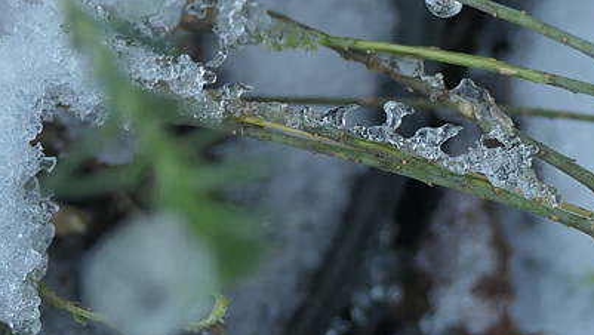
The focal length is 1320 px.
Q1. The ice chunk seen at x=428, y=143 — depth (cm)? Tell me briefly.
A1. Estimated at 11.2cm.

Q2. Determine whether the thin green stalk seen at x=505, y=108 or the frozen water droplet seen at x=150, y=276 is closer to the camera. Tell me briefly.
A2. Closer: the frozen water droplet

Q3. Check the photo: how much farther is the spot at pixel x=307, y=74 than the spot at pixel x=15, y=119 (cm)? Answer in a sentence.
A3. The gap is 4.1cm.

Q4. Quick one: depth of the spot at pixel x=292, y=2 (cm)? Tell me briefly.
A4. 15.2cm, roughly.

Q5. Not the pixel distance, the real one: how far is the frozen water droplet seen at x=150, y=276 from the ice chunk seen at x=428, y=143 (cm)? Tell me briefly.
A5. Approximately 3.7cm.

Q6. Depth reading at the spot at pixel x=190, y=208 (cm)? Answer in a sentence.
A6. I'd say 7.2cm.

Q7. Report the point-to-point distance between the thin green stalk seen at x=505, y=108 and the spot at pixel x=15, y=119. Answer in cm. Answer in a sentence.
A7. It comes to 4.4cm.

